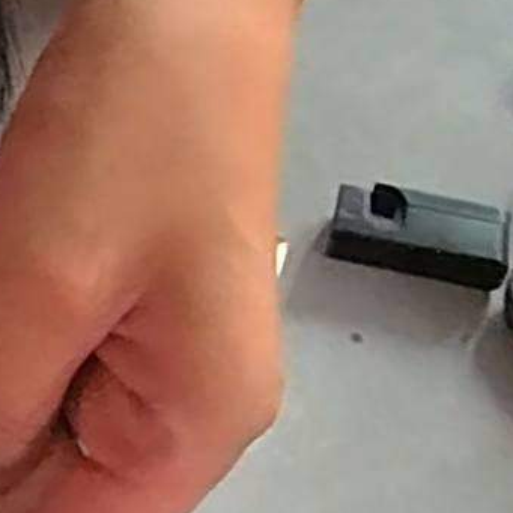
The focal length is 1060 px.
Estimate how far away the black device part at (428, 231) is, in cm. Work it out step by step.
Edges: (332, 215), (508, 252)
Physical span ≈ 6.0 cm
Span in pixels = √((508 − 332)² + (252 − 215)²) = 180 px
Depth = focal length × physical span ÷ span in pixels = 1060 × 6.0 ÷ 180 = 35.3 cm
